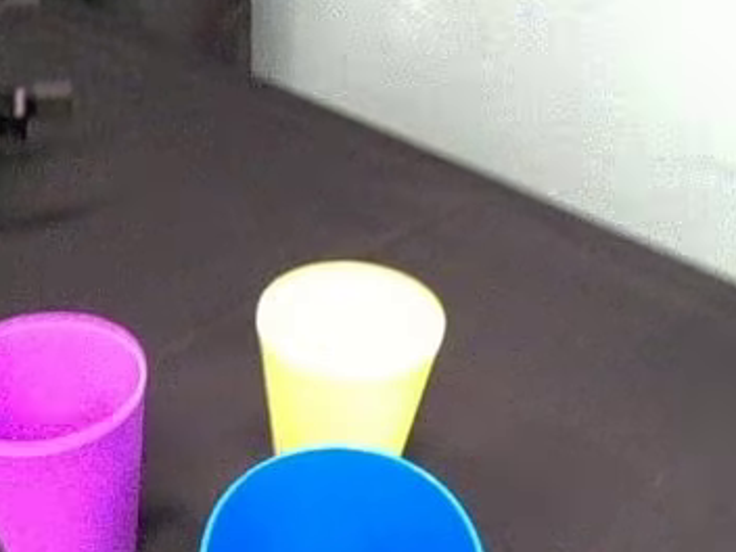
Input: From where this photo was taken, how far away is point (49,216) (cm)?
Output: 48.5 cm
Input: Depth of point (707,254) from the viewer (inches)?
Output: 30.8 in
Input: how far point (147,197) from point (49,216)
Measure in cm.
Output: 6.3 cm
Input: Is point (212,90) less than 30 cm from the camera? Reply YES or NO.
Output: NO
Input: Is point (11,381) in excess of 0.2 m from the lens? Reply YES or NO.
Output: YES
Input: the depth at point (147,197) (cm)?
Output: 51.7 cm
